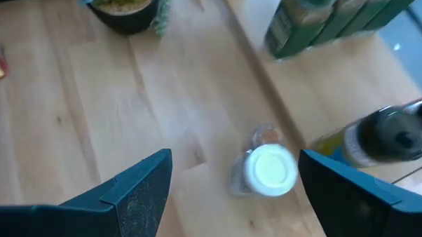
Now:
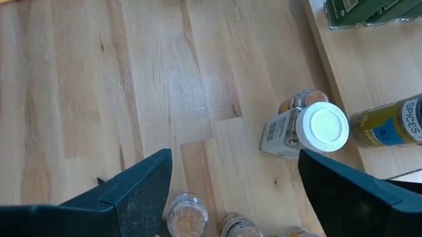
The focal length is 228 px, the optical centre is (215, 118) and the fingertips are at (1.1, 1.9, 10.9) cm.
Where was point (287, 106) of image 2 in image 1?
[248, 143]
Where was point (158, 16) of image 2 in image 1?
[111, 78]
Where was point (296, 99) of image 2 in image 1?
[253, 137]
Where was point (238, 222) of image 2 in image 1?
out of view
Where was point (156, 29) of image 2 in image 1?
[110, 91]
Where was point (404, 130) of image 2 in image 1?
[351, 157]
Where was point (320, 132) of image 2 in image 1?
[265, 177]
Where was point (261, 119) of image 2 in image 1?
[226, 160]
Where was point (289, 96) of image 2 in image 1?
[250, 131]
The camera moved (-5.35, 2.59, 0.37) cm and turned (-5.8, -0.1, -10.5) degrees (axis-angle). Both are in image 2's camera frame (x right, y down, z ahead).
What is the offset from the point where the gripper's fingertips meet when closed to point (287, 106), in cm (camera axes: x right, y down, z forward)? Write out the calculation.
In image 1: (248, 143)
Lens distortion: small
Corrected for the turn = (248, 143) rotated by (5.8, 0.1, 10.5) degrees = (245, 126)
Parallax in x = 245 − 287 = -42 px
Pixels from centre = 245 − 215 = 30 px
Depth = (focal length × move right − pixels from centre × move ahead) / parallax = (228 × (-5.35) − 30 × 0.37) / (-42) = (-1219.8 − 11.1) / (-42) = -1230.9 / (-42) = 29.3 cm
Right of the camera ≈ 9.4 cm
Down from the camera ≈ -1.6 cm
Offset = (right, down, depth) − fingertips = (9.4, -1.6, 29.3) − (1.1, 1.9, 10.9) = (8.3, -3.5, 18.4) cm
Between the fingers? no
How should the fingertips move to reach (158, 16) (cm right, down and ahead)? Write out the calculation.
In image 1: (111, 78)
Lens distortion: small
Corrected for the turn = (111, 78) rotated by (5.8, 0.1, 10.5) degrees = (120, 35)
Parallax in x = 120 − 158 = -38 px
Pixels from centre = 120 − 215 = -95 px
Depth = (focal length × move right − pixels from centre × move ahead) / parallax = (228 × (-5.35) − (-95) × 0.37) / (-38) = (-1219.8 − (-35.15)) / (-38) = -1184.65 / (-38) = 31.2 cm
Right of the camera ≈ -7.8 cm
Down from the camera ≈ -14.1 cm
Offset = (right, down, depth) − fingertips = (-7.8, -14.1, 31.2) − (1.1, 1.9, 10.9) = (-8.9, -16.0, 20.3) cm
Between the fingers? no
